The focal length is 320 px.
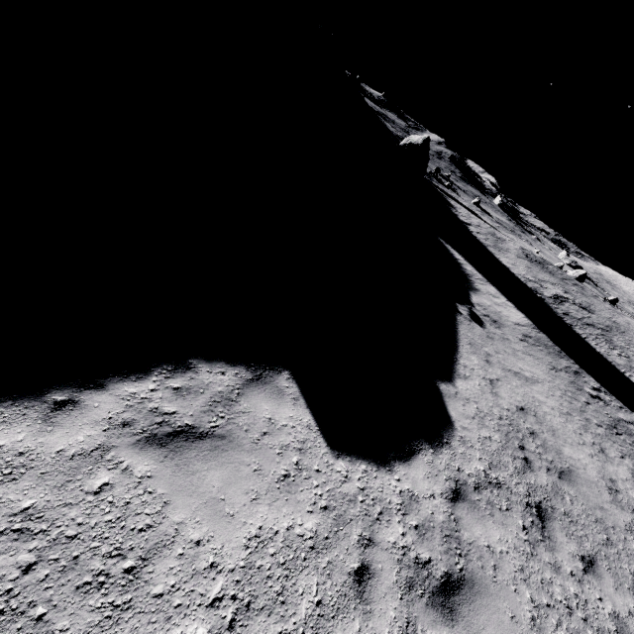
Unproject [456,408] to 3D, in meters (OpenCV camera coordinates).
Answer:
(3.44, 2.26, 7.83)

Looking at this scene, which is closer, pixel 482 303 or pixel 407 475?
pixel 407 475

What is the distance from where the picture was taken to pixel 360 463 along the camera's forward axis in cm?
518

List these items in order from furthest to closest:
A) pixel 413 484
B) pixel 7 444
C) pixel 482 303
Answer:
pixel 482 303 > pixel 413 484 > pixel 7 444

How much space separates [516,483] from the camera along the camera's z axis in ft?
22.1

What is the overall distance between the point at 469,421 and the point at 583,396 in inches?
337

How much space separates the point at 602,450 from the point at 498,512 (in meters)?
7.01

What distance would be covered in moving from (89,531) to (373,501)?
3.55 meters

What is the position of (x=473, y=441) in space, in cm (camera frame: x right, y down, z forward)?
(352, 280, 714)

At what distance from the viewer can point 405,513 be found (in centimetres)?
486

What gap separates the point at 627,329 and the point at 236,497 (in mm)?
30993

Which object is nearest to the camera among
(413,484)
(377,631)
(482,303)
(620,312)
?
(377,631)

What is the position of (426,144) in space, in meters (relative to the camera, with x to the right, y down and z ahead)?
(12.61, -19.92, 36.53)

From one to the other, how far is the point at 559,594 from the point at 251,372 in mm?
6161

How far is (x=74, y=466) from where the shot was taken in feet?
11.0

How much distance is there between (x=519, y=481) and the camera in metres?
6.85

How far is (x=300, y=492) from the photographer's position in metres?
4.31

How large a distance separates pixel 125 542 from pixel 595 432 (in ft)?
45.3

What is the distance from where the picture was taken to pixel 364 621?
3518 mm

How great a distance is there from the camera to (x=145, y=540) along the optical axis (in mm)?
3166

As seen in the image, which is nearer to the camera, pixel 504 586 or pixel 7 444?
pixel 7 444

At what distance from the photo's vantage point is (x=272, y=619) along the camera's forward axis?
3.16 m
